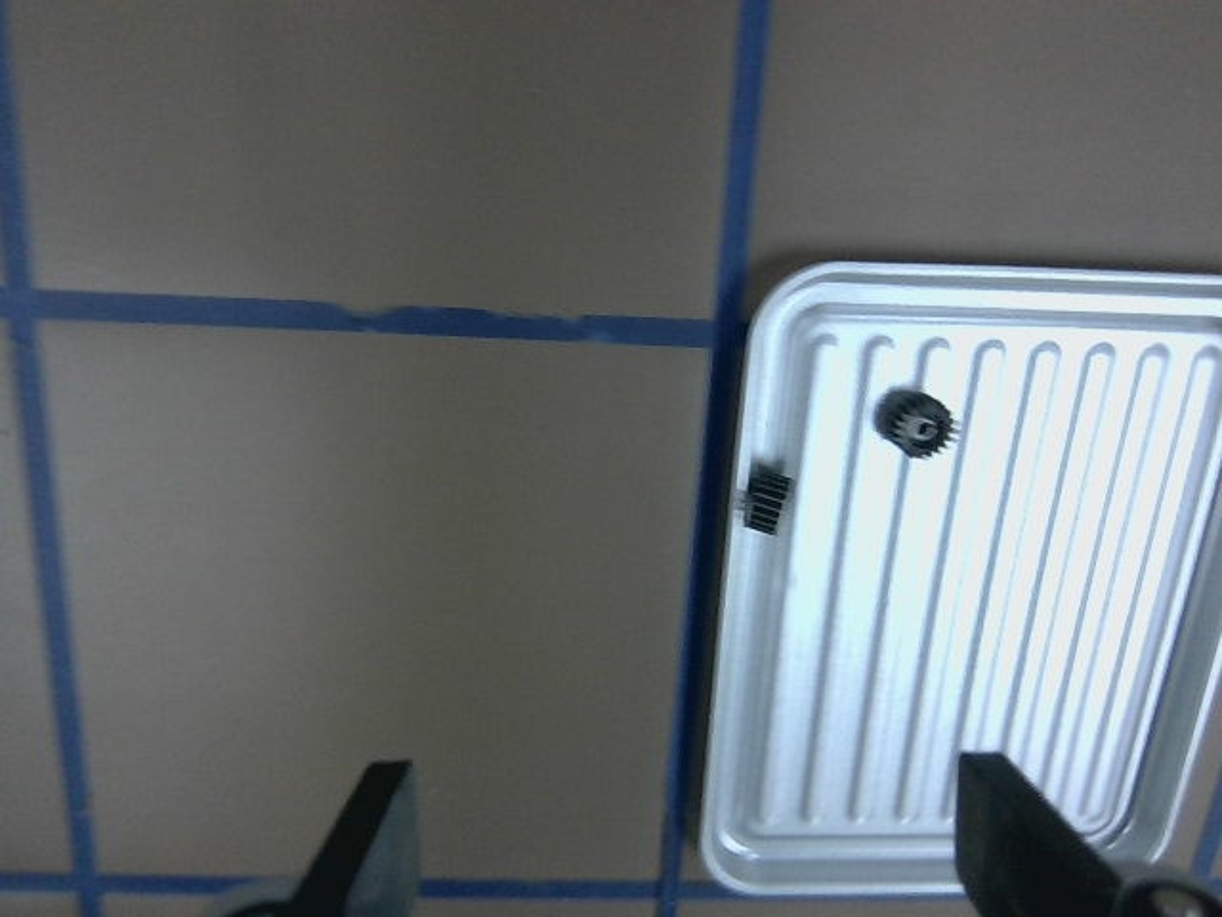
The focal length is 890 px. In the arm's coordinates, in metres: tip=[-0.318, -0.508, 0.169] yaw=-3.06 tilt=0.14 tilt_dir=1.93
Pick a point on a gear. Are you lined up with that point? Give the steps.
Gear: pixel (909, 419)
Spot straight below the gripper: (631, 506)
Gap right in the image ≈ 0.097 m
Gap up in the image ≈ 0.032 m
Image right, in the arm's axes = (cos(yaw), sin(yaw)) = (cos(-3.06), sin(-3.06)) = (-0.997, -0.082)
Image up, in the arm's axes = (-sin(yaw), cos(yaw)) = (0.082, -0.997)
Move = gap right × image right + gap up × image up = 0.097 × (-0.997, -0.082) + 0.032 × (0.082, -0.997) = (-0.094, -0.040) m
New position = tip + move = (-0.318, -0.508) + (-0.094, -0.040) = (-0.412, -0.548) m
Length of the move = √((-0.094)² + (-0.040)²) = 0.102 m
Lined up (within 0.02 m)? 0.102 ≥ 0.02, so no
